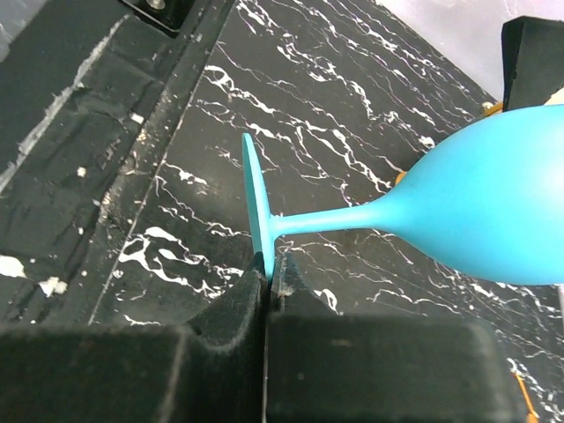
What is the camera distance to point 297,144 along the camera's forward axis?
45.4 centimetres

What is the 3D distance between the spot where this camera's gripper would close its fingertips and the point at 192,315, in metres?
0.20

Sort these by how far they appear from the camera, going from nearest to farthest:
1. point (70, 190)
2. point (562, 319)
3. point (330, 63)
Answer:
point (70, 190), point (330, 63), point (562, 319)

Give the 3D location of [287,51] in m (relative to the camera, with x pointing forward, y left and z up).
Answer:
(0.504, -0.008, 0.211)

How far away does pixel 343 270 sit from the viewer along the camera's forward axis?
0.42 meters

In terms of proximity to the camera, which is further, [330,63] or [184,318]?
[330,63]

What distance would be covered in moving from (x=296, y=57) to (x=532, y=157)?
0.43 m

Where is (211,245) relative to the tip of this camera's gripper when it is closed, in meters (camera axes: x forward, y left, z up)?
(0.202, 0.060, -0.012)

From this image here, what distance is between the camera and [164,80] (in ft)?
1.29

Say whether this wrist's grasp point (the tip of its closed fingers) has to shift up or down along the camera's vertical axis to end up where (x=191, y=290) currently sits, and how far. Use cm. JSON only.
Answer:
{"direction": "down", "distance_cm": 4.8}

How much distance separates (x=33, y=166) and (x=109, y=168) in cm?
5.5

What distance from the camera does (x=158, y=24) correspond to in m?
0.41

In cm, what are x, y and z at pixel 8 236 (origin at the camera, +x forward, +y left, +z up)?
(27.5, 19.5, -1.8)

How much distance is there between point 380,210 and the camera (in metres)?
0.15

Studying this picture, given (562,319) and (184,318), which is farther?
(562,319)

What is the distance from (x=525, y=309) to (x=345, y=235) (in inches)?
14.49

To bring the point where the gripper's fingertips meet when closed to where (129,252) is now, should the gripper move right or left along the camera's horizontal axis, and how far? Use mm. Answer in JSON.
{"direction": "left", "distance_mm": 120}

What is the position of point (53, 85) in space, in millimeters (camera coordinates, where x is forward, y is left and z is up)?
(325, 192, 106)

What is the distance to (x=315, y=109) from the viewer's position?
0.49 meters

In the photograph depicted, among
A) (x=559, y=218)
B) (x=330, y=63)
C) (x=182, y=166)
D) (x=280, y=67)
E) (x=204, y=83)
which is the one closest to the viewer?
(x=559, y=218)

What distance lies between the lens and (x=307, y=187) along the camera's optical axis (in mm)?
438

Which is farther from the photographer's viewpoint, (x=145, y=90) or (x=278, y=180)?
(x=278, y=180)

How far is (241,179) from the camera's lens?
0.39 m

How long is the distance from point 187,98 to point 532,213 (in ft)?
1.14

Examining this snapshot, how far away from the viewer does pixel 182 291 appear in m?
0.32

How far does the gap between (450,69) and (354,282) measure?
1.801 ft

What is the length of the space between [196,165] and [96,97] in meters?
0.10
